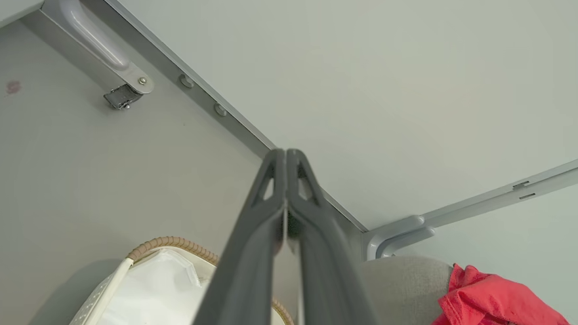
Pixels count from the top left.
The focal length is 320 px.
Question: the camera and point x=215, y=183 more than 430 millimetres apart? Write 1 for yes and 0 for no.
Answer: 1

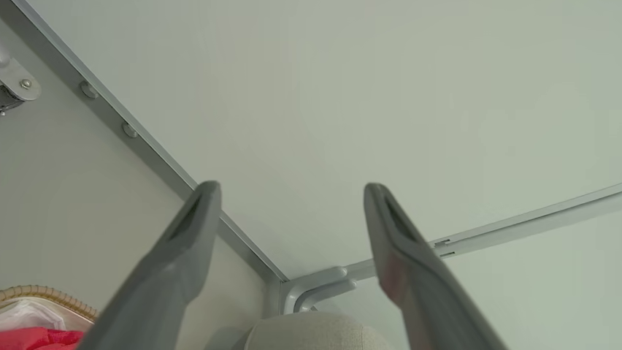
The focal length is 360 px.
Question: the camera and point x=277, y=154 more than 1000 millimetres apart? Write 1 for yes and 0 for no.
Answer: 0

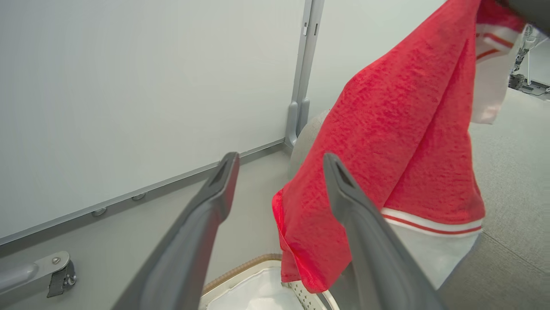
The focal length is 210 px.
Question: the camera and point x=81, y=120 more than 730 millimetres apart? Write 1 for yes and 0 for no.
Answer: 0

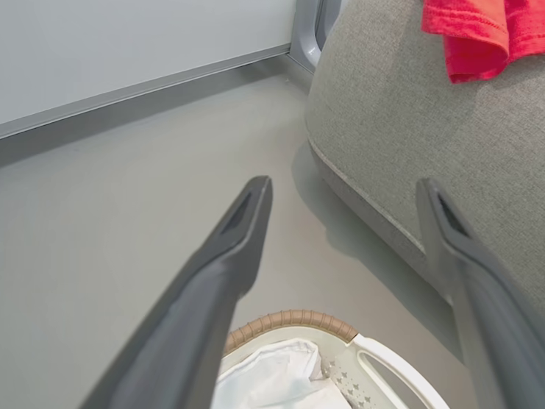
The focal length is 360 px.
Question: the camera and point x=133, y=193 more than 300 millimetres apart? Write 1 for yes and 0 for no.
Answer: 1

